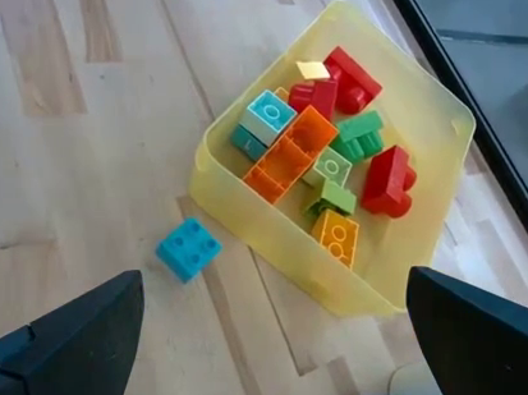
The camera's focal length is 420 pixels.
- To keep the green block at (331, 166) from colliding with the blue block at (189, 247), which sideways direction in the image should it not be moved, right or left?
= left
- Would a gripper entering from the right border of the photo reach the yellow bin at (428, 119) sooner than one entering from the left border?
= yes
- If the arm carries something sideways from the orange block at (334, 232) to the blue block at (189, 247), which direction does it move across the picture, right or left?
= left
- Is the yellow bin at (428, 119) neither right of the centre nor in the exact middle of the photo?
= no
